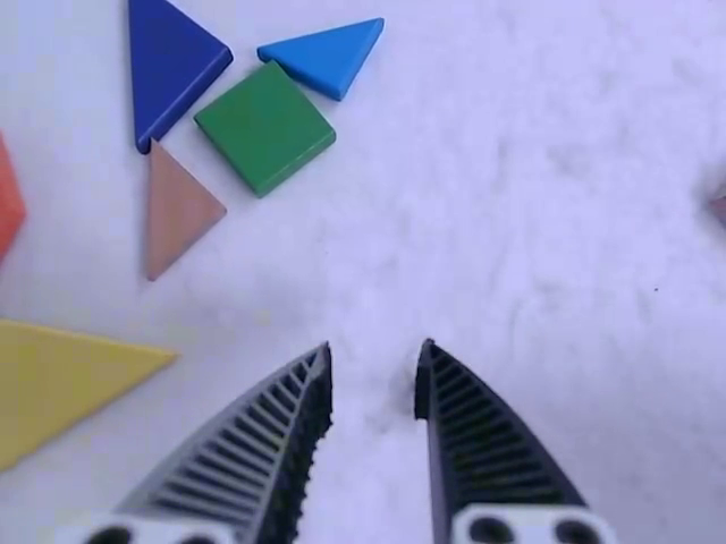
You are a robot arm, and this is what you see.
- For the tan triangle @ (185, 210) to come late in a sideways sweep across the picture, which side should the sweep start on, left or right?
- right
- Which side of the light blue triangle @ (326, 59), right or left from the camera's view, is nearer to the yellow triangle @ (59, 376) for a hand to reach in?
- left
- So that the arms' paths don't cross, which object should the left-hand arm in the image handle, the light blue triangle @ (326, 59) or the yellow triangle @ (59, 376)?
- the yellow triangle
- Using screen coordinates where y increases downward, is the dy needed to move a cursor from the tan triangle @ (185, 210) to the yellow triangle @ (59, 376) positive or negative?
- positive
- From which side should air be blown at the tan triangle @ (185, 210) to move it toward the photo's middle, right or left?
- left
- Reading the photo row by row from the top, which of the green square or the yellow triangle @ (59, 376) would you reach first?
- the green square
